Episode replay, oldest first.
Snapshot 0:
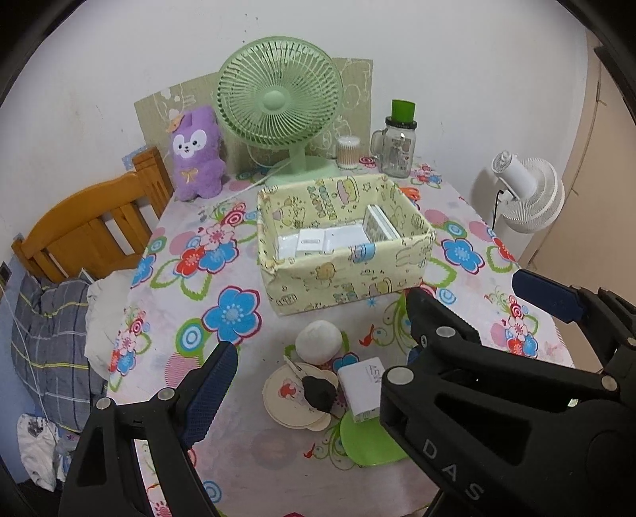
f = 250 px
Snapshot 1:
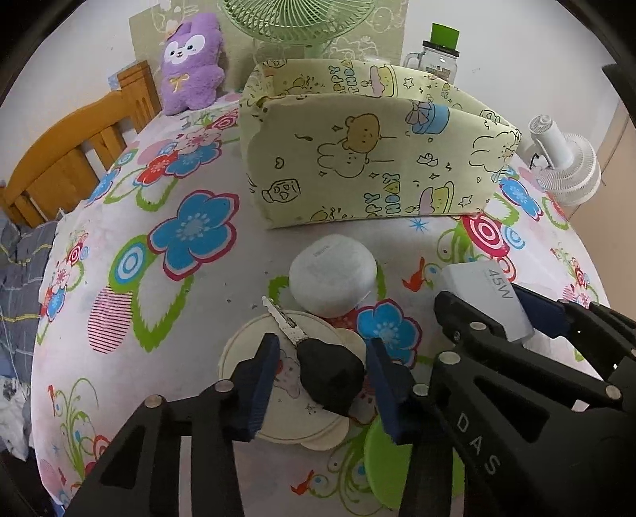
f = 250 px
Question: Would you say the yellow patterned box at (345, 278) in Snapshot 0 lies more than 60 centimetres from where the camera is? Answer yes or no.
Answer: No

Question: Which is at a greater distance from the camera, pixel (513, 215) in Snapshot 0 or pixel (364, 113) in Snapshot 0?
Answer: Pixel (513, 215) in Snapshot 0

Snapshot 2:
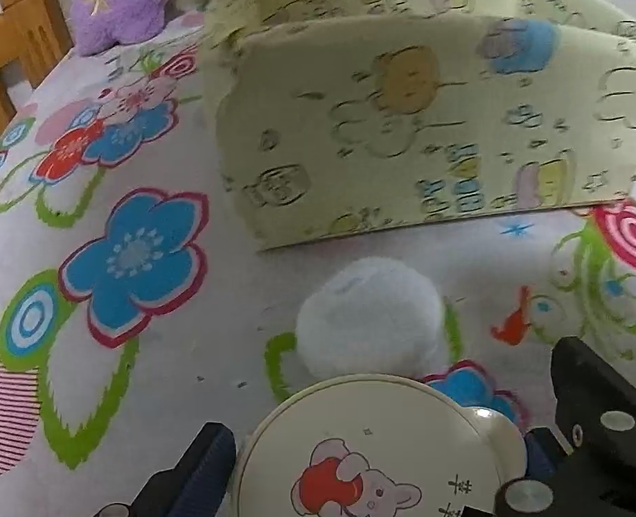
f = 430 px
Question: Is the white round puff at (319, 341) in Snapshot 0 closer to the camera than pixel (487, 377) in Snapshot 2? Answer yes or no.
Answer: No

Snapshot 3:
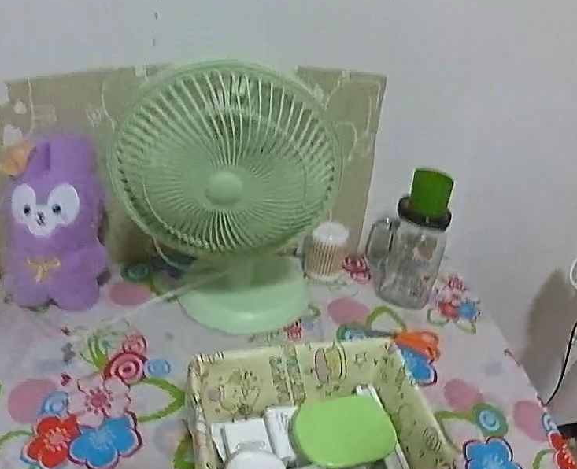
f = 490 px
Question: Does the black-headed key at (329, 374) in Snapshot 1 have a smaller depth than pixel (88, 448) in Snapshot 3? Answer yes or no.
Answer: Yes

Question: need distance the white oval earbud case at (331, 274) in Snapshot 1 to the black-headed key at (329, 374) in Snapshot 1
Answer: About 5.5 centimetres

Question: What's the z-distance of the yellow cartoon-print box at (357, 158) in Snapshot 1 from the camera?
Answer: About 12.6 centimetres

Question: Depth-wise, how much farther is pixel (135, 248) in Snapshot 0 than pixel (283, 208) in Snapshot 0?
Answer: About 29.5 centimetres

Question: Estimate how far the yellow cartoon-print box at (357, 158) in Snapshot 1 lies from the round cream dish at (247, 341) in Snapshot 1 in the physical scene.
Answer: About 11.9 centimetres

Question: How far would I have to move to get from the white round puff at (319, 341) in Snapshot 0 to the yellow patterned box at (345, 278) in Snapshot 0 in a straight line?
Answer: About 7.5 centimetres

